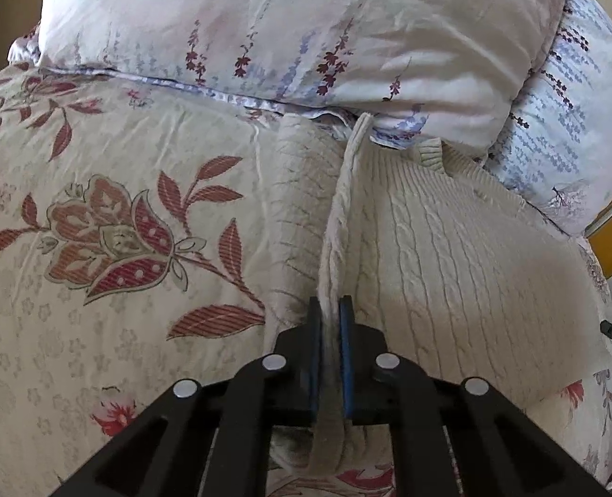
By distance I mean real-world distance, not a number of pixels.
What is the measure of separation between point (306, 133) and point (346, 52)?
0.071 meters

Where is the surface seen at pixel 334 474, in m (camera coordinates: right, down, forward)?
(0.009, 0.094, 0.093)

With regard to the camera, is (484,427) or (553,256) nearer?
(484,427)

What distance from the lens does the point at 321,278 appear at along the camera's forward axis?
13.4 centimetres

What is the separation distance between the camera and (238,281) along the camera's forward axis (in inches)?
5.35

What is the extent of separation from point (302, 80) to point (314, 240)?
0.430 ft

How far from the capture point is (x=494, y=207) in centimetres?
27.6

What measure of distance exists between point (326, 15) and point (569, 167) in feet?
1.358

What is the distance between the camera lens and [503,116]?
247mm

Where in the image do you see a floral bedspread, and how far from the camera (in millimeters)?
[97, 211], 123 millimeters

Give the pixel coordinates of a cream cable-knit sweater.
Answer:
[450, 258]

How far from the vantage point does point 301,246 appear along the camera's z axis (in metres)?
0.145

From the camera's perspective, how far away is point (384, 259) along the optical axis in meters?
0.161

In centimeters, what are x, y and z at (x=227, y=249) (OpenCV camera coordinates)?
(-4.0, 0.1, 14.4)

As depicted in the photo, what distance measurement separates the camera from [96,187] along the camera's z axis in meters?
0.130

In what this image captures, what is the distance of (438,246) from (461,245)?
0.028 meters

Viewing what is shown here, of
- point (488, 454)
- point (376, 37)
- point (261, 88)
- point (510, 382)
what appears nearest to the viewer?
point (488, 454)

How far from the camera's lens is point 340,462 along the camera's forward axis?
0.092 meters

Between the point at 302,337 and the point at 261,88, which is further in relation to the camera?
the point at 261,88
